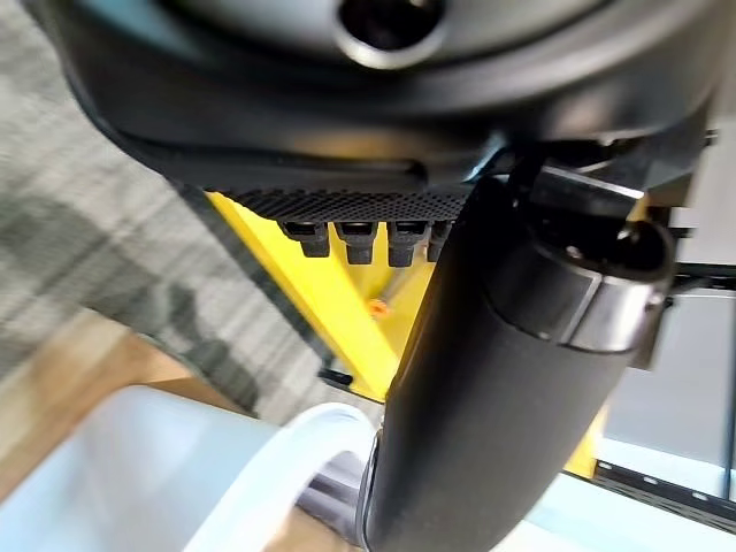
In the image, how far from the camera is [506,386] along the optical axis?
0.066 metres

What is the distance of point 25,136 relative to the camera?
473 millimetres

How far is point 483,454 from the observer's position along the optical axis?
73 mm

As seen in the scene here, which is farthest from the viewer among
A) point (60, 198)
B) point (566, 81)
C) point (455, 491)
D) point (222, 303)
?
point (222, 303)

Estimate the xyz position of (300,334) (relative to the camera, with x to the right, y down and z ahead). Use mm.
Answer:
(-207, 108, 872)

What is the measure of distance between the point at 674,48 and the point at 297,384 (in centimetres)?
91.9

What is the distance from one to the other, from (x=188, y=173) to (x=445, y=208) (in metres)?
0.053

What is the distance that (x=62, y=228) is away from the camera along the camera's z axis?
1.675ft

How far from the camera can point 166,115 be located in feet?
0.172

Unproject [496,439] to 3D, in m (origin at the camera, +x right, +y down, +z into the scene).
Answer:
(0.023, 0.030, 0.071)

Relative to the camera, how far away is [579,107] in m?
0.050

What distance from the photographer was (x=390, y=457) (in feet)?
0.283

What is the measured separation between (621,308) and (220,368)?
772 mm

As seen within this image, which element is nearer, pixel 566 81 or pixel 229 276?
pixel 566 81

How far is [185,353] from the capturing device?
659mm

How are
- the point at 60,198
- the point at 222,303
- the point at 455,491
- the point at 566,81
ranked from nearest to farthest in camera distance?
the point at 566,81 < the point at 455,491 < the point at 60,198 < the point at 222,303

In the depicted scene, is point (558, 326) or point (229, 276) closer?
point (558, 326)

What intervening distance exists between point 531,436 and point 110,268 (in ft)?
2.221

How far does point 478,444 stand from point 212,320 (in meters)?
0.716

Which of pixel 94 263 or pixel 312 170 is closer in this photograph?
pixel 312 170

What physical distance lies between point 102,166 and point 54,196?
0.079 m

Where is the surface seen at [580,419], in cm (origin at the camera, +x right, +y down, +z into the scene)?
(3.9, 2.5, 7.0)

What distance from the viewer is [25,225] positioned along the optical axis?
0.481 meters
